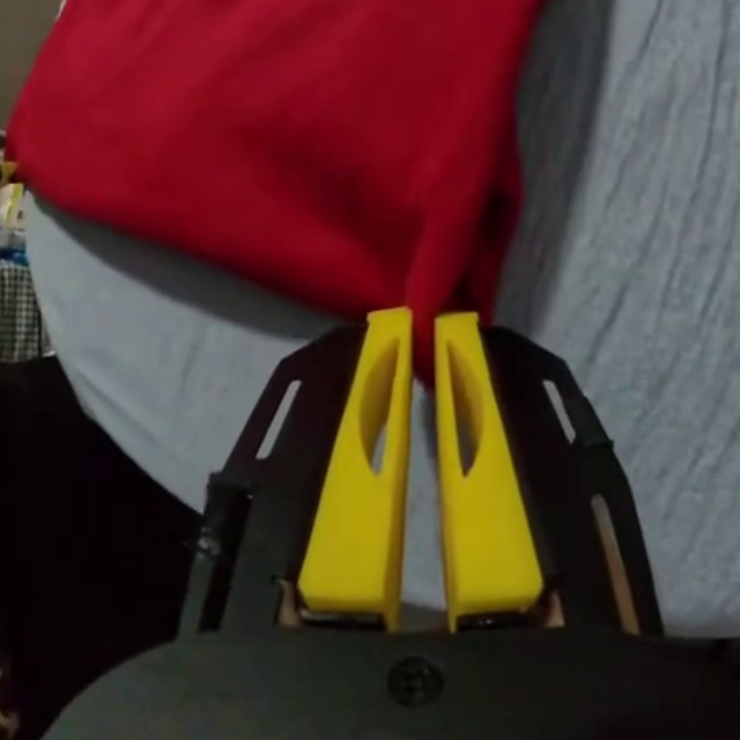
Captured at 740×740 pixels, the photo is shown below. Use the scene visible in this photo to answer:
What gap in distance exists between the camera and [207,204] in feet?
0.67

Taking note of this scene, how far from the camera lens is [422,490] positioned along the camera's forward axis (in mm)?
172

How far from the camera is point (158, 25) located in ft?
0.79

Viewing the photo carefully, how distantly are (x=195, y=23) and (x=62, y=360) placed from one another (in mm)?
277

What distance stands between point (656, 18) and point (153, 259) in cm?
28.9

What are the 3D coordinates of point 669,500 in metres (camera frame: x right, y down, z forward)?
(0.097, 0.045, 0.124)

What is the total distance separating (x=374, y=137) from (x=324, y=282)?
0.202 ft

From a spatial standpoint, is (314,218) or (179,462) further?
(179,462)

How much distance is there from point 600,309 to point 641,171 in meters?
0.05

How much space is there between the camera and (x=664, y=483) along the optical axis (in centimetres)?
12.5

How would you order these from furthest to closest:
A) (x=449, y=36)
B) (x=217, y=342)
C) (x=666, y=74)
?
(x=217, y=342), (x=449, y=36), (x=666, y=74)

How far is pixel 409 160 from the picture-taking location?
6.32 inches

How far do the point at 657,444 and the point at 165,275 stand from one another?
10.35 inches

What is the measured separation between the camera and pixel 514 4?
0.13m

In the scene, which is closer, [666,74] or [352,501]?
[352,501]

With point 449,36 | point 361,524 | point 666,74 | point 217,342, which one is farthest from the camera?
point 217,342

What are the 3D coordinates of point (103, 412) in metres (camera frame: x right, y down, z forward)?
(-0.193, 0.032, 0.298)

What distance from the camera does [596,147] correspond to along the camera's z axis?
13.3 cm

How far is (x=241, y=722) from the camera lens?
0.04m

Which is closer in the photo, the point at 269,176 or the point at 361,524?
the point at 361,524

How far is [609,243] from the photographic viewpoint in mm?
133

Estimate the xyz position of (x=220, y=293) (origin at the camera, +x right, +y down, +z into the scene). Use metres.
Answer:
(-0.078, -0.039, 0.228)

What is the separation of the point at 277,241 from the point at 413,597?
160mm
